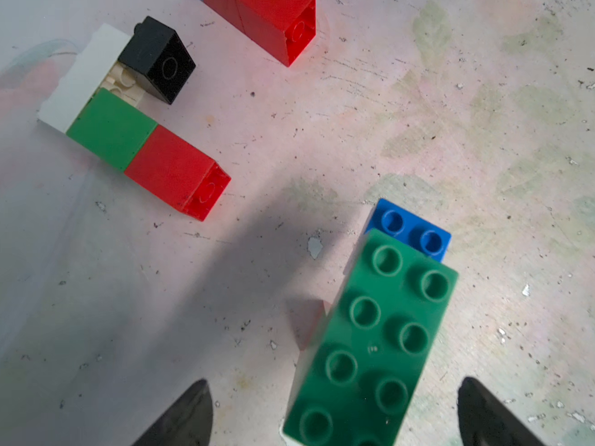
1. How wide is the green square @ (110, 128) where the fingers would close on it? Measure in centimeters.
3.8
2. How far are the long green brick @ (366, 354) and the green square @ (110, 128) from each other? Measure in centimeters.
16.8
3. Tell me how far into the scene the green square @ (110, 128) sits, measured from the camera. Measure in centimeters.
16.2
